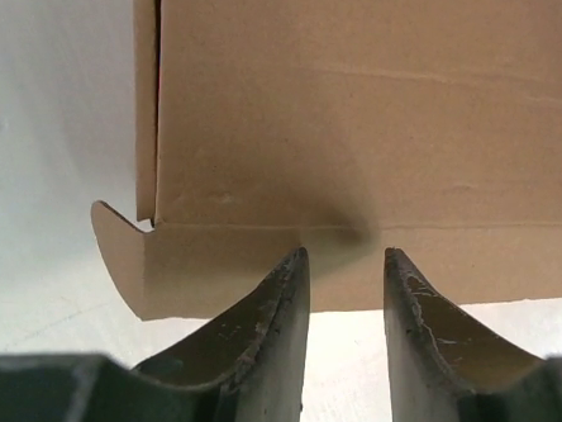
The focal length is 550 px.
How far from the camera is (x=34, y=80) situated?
0.539ft

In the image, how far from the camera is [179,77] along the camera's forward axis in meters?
0.140

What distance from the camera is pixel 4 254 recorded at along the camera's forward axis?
0.174 m

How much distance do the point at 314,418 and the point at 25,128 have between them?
14.1 centimetres

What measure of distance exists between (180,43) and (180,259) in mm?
56

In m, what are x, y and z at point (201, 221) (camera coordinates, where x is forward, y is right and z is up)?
(0.150, -0.021, -0.003)

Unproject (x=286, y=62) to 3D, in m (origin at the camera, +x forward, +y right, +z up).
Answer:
(0.144, 0.002, 0.039)

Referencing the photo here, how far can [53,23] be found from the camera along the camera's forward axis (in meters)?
0.162

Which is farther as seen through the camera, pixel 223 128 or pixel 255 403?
pixel 223 128

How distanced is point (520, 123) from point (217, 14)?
0.096 metres

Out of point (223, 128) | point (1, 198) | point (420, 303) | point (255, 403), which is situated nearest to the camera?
point (255, 403)

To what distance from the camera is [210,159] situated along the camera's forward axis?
0.482 feet

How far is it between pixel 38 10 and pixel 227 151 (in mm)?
68

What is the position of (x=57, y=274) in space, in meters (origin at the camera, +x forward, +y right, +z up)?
(0.178, -0.068, -0.019)

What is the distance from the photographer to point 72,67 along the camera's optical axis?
165mm

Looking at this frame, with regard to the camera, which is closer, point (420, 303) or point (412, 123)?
point (420, 303)

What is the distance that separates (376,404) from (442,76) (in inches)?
5.16

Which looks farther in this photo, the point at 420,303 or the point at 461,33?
the point at 461,33

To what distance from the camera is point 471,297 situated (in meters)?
0.176

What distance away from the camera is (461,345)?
7.9 centimetres

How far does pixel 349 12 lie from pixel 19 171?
10.6cm

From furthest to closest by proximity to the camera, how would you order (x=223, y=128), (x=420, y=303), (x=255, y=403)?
(x=223, y=128), (x=420, y=303), (x=255, y=403)

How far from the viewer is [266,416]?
0.075m
